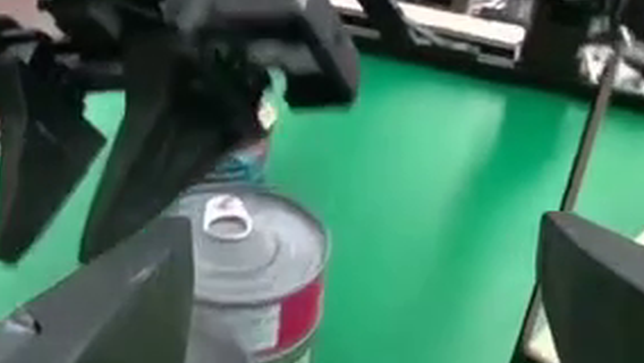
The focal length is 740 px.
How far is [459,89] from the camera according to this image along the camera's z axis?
68.0cm

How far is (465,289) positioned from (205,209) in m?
0.17

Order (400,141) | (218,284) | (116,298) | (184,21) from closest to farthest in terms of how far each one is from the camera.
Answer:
(116,298) → (184,21) → (218,284) → (400,141)

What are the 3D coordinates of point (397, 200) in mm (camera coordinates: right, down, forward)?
(50, 12, 495)

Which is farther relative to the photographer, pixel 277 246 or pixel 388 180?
pixel 388 180

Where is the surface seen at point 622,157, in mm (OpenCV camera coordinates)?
(237, -20, 593)

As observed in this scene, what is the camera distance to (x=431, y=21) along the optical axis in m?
0.79

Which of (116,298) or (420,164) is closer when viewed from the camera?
(116,298)

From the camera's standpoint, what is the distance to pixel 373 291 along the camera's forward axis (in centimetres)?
41.1

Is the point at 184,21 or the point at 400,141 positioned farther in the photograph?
the point at 400,141

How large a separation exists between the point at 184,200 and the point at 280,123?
0.776 feet

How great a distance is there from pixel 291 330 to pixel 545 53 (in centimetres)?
45.6

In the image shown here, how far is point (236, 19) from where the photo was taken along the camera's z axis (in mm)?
229

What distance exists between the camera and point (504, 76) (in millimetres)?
695

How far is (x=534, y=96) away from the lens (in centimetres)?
68.3

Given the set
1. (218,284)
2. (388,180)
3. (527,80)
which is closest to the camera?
(218,284)

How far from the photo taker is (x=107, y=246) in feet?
0.77

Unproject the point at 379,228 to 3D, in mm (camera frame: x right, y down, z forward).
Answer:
(35, 28, 465)

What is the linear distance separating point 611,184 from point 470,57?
209 mm

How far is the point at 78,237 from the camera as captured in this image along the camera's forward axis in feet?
1.36

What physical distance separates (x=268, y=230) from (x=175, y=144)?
0.287 feet

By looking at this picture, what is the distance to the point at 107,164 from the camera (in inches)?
9.48

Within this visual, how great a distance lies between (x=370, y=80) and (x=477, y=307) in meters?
0.31
